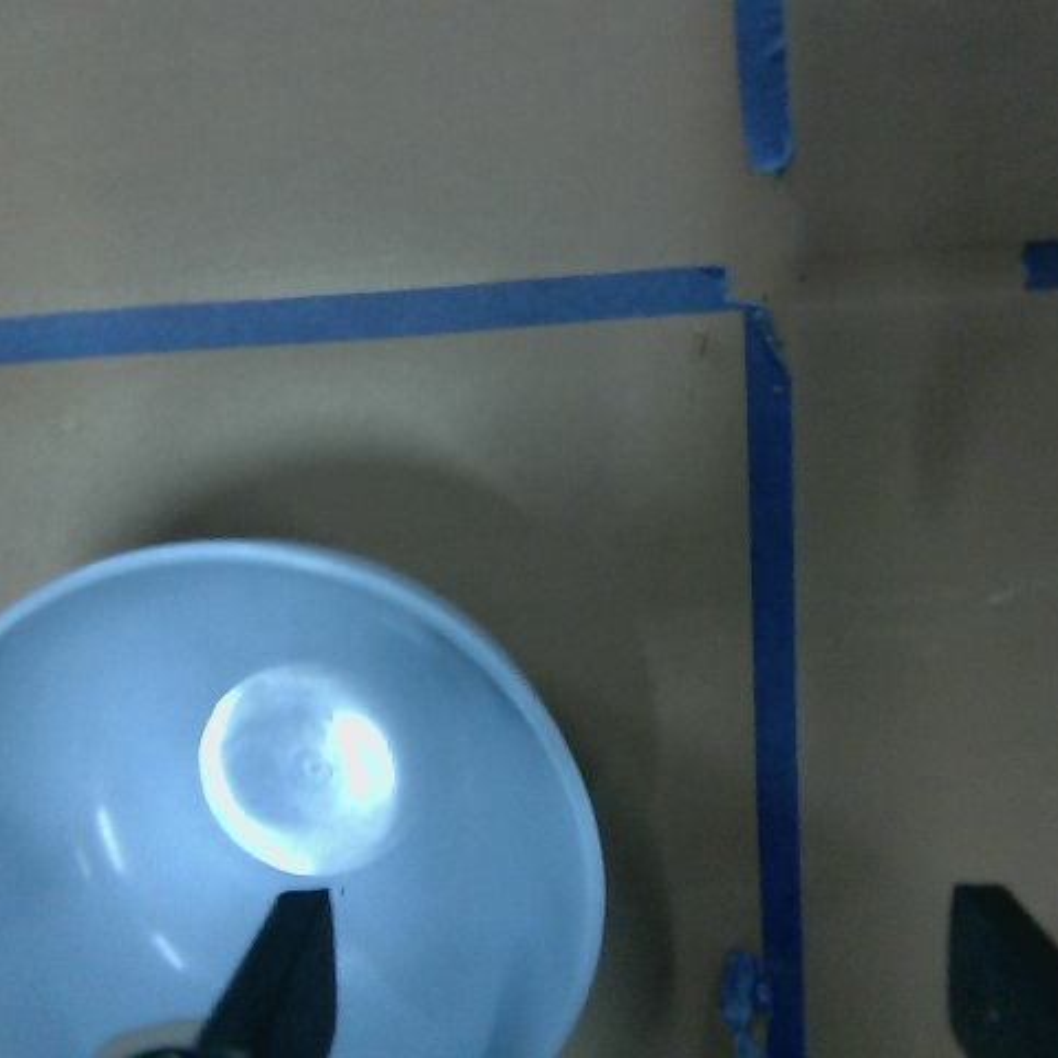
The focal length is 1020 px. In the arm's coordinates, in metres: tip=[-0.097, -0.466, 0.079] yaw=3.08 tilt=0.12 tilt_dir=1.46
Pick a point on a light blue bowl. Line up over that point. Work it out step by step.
Light blue bowl: pixel (93, 843)
Spot straight below the gripper: (622, 699)
Error right in the picture ≈ -0.121 m
Error up in the picture ≈ -0.027 m
Picture right, in the arm's axes = (cos(yaw), sin(yaw)) = (cos(3.08), sin(3.08)) = (-0.998, 0.062)
Picture up, in the arm's axes = (-sin(yaw), cos(yaw)) = (-0.062, -0.998)
Move = error right × picture right + error up × picture up = -0.121 × (-0.998, 0.062) + (-0.027) × (-0.062, -0.998) = (0.122, 0.019) m
New position = tip + move = (-0.097, -0.466) + (0.122, 0.019) = (0.025, -0.447) m
Length of the move = √(0.122² + 0.019²) = 0.123 m
Lined up to begin with (within 0.02 m)? 0.123 ≥ 0.02, so no
